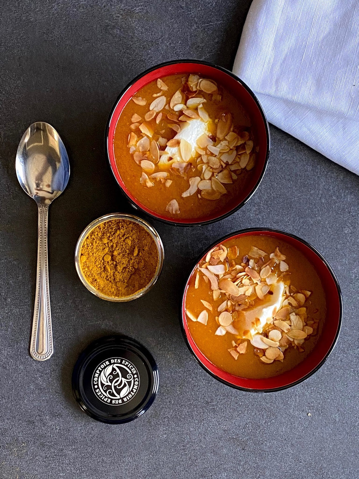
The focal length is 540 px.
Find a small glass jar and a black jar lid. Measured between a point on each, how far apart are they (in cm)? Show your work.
Small glass jar: pixel (130, 219), depth: about 42.1 cm
Black jar lid: pixel (115, 379), depth: about 44.3 cm
Gap across the image: about 13.0 cm
Depth gap = 44.3 - 42.1 = 2.2 cm
Distance = sqrt(gap across the image^2 + depth gap^2) = sqrt(13.0^2 + 2.2^2) = 13.2 cm
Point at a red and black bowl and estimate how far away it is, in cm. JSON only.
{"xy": [235, 91], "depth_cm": 40.0}
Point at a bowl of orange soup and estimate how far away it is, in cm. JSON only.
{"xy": [188, 142], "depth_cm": 39.6}
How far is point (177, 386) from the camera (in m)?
0.447
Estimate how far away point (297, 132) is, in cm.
43.7
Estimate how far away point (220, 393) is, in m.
0.449
